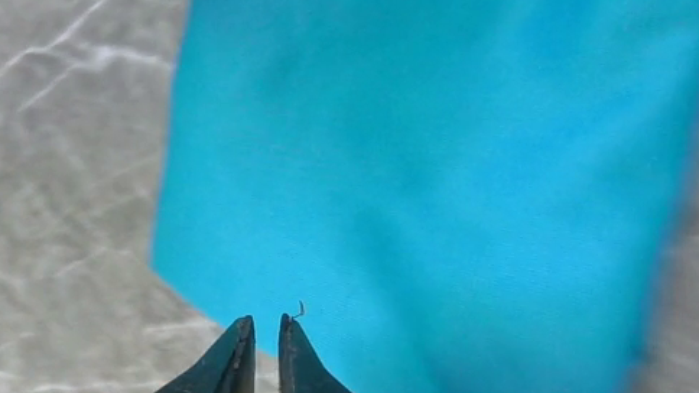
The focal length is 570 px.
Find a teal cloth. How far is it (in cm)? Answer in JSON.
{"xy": [436, 116], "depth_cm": 18.8}
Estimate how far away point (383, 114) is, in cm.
19.8
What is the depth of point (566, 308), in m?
0.170
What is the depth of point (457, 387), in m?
0.183
